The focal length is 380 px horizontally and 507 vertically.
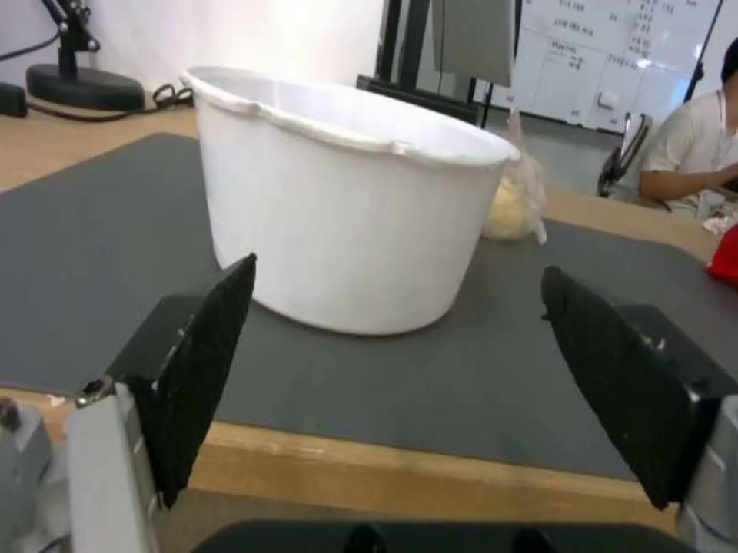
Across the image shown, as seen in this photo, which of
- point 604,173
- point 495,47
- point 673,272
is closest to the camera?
point 673,272

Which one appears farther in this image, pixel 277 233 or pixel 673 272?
pixel 673 272

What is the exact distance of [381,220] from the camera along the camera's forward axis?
0.587 ft

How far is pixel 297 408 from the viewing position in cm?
16.9

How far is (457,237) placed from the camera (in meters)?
0.21

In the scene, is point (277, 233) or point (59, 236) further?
point (59, 236)

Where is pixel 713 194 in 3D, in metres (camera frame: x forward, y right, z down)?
(1.511, 1.414, -0.256)

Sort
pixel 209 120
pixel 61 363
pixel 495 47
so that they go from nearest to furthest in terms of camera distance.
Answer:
pixel 61 363
pixel 209 120
pixel 495 47

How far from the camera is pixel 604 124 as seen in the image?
9.082 ft

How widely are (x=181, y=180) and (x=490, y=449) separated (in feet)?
1.05

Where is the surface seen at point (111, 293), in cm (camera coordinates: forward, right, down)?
(19.7, -13.7, 0.6)

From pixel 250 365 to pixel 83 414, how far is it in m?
0.12

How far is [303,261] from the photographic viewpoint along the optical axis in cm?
19.1

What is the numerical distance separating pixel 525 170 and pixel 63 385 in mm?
407

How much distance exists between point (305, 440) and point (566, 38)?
3.08m

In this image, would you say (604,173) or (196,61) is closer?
(196,61)

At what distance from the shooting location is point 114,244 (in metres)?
0.24

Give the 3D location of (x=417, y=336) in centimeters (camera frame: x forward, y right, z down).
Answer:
(23.3, 3.1, 2.7)

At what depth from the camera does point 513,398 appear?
0.21m

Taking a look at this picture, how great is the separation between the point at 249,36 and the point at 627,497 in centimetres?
76.8

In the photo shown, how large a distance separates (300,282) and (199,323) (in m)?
0.11

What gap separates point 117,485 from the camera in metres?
0.06

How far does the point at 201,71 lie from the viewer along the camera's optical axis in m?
0.25
